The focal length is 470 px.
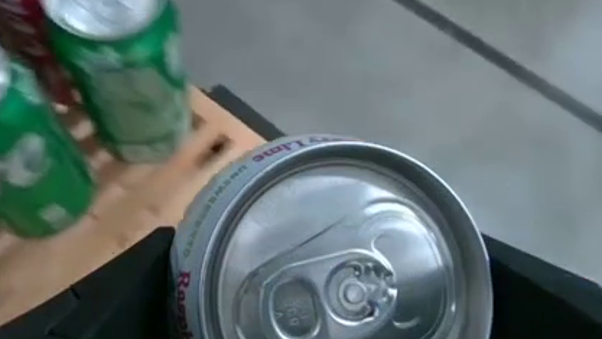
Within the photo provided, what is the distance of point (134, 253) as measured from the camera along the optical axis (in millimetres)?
88

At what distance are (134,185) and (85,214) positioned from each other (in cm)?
3.6

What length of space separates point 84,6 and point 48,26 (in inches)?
0.84

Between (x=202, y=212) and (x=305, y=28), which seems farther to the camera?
(x=305, y=28)

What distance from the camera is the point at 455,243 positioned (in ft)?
0.30

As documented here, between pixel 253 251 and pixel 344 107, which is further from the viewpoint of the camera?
pixel 344 107

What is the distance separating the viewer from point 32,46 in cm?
26.3

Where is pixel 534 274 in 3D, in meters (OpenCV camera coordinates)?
(0.040, 0.018, 0.082)

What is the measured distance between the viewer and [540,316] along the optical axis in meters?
0.08

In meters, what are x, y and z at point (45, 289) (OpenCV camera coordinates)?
(-0.152, 0.071, 0.273)

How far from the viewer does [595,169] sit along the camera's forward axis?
61.46 inches

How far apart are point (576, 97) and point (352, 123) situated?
83.9 centimetres

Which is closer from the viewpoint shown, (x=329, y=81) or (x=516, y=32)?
(x=329, y=81)

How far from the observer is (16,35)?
25.5 centimetres

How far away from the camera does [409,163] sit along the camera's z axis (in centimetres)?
9.2

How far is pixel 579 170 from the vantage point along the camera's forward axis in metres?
1.55

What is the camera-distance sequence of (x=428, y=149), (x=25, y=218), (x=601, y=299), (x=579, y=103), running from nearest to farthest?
(x=601, y=299), (x=25, y=218), (x=428, y=149), (x=579, y=103)

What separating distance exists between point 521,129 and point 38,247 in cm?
161.4

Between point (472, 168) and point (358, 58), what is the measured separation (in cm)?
54.3

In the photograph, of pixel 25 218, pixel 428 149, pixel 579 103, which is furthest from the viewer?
pixel 579 103

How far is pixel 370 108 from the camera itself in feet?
5.16

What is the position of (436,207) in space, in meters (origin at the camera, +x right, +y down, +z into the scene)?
(0.026, 0.007, 0.093)

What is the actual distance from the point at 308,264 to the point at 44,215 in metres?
0.23
